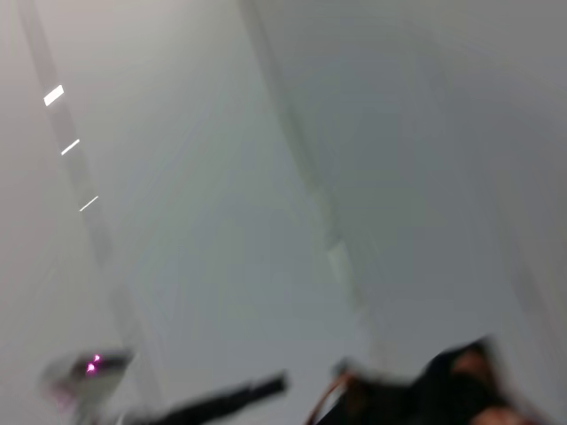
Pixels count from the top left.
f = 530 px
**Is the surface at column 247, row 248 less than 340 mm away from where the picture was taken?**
no

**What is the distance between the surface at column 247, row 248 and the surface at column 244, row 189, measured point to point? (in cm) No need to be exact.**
~7 cm

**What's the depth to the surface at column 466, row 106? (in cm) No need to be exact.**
~55 cm

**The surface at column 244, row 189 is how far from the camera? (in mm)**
~609 mm

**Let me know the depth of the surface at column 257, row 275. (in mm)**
~601 mm

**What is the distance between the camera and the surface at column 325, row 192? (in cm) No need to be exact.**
~58 cm

